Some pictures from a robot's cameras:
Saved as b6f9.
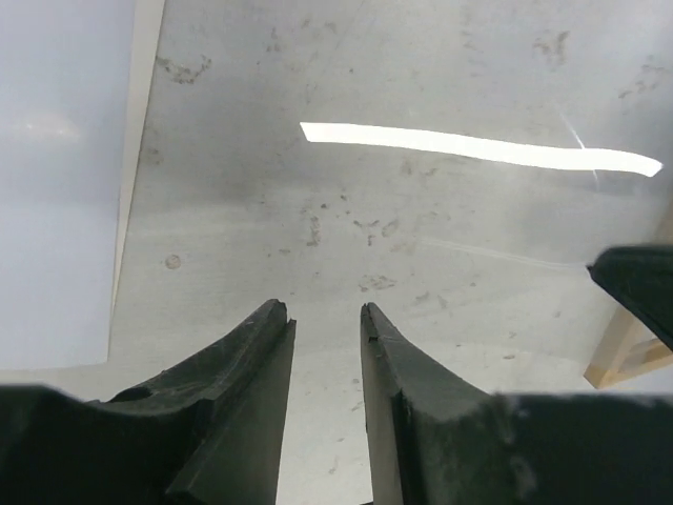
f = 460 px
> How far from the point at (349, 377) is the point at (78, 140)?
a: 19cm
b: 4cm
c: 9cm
a: 19cm
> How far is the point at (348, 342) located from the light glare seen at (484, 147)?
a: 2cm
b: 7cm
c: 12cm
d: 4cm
c: 12cm
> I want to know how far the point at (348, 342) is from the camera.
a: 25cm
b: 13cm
a: 25cm
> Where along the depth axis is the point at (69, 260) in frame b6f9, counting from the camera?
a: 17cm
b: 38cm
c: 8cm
a: 17cm
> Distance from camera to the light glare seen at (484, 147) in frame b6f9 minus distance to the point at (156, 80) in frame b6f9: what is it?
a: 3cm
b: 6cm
b: 6cm
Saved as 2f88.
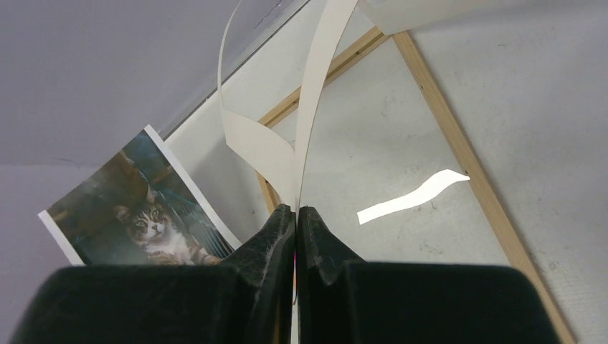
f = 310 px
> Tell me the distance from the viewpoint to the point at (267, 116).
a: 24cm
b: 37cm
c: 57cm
c: 57cm
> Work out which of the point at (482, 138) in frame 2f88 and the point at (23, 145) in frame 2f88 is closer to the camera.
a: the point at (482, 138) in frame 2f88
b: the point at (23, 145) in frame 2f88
a: the point at (482, 138) in frame 2f88
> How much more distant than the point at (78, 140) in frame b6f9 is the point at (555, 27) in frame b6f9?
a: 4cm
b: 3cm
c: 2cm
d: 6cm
a: 4cm
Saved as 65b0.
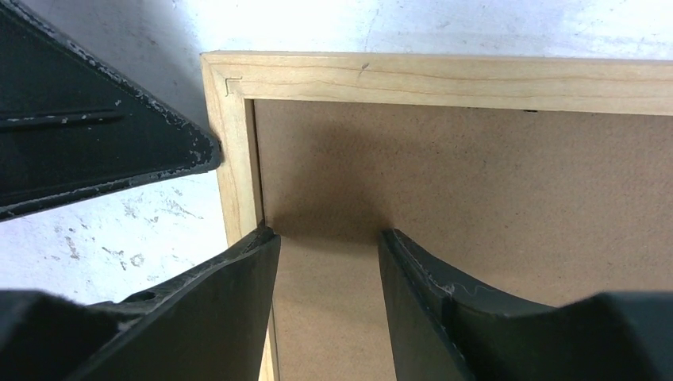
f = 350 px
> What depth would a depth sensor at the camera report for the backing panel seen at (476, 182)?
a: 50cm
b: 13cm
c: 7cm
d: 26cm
b: 13cm
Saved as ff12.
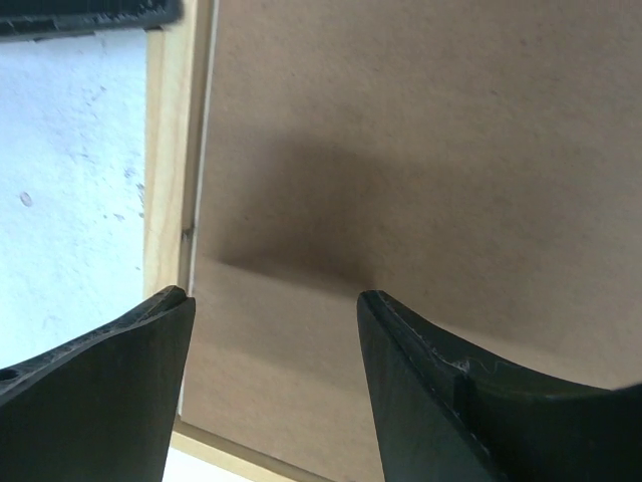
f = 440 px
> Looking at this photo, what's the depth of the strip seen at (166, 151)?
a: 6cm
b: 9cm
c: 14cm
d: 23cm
c: 14cm
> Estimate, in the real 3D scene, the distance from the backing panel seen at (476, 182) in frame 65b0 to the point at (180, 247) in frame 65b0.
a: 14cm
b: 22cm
a: 14cm
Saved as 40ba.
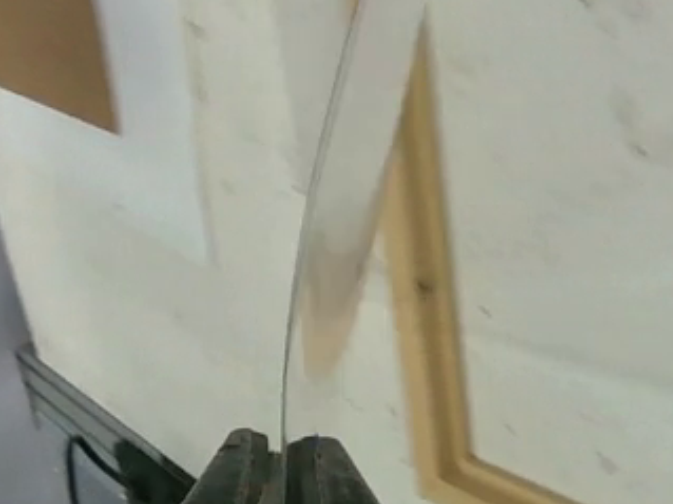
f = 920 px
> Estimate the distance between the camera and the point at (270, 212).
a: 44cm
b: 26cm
a: 44cm
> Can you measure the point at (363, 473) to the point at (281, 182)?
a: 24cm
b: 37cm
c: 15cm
c: 15cm
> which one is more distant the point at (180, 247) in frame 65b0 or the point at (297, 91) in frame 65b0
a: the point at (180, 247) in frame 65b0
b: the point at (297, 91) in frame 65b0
a: the point at (180, 247) in frame 65b0
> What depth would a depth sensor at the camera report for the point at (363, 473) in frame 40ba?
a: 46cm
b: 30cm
a: 46cm
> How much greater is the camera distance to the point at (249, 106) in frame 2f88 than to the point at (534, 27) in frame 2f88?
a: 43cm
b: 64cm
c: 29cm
c: 29cm
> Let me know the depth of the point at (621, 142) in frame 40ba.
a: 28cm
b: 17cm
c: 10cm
a: 28cm
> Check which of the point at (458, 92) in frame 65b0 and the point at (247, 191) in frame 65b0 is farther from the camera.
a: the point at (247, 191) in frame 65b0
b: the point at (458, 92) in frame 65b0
a: the point at (247, 191) in frame 65b0
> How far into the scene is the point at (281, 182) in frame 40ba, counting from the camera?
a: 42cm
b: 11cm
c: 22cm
a: 42cm
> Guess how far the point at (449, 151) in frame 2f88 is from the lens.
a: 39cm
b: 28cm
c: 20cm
a: 39cm
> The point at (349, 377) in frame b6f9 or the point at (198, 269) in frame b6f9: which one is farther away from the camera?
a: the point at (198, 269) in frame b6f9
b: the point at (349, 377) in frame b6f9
b: the point at (349, 377) in frame b6f9
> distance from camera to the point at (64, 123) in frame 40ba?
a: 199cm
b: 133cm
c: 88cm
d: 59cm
d: 59cm
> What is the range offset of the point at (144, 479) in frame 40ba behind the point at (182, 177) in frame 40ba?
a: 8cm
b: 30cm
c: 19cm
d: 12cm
c: 19cm
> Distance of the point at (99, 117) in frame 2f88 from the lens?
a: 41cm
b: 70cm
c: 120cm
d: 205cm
b: 70cm
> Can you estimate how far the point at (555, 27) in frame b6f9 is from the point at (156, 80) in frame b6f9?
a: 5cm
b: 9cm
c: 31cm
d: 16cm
d: 16cm
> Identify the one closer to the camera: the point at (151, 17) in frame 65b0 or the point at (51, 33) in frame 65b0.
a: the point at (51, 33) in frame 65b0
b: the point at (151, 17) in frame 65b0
a: the point at (51, 33) in frame 65b0
